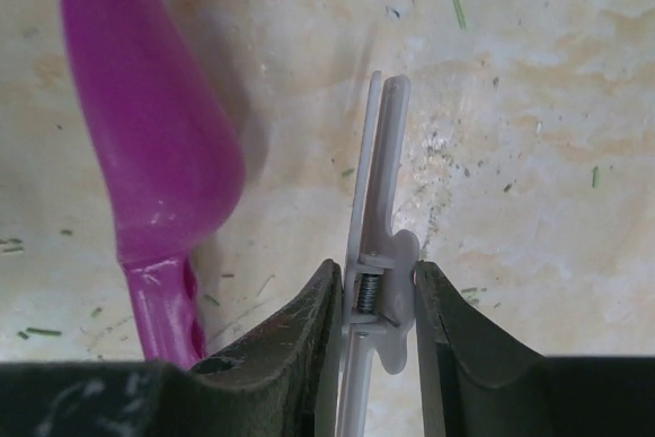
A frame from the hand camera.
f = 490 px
Prompt: Which half of the frame is the worse place to drop a tool that must not touch the purple scoop @ 145,131, right or left? Return JSON.
Response: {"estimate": "left"}

Prompt: On a mirror-reversed display of this view, which side of the purple scoop @ 145,131 would the thin grey spring clip @ 382,176 show up on, left or right? Return JSON.
Response: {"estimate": "left"}

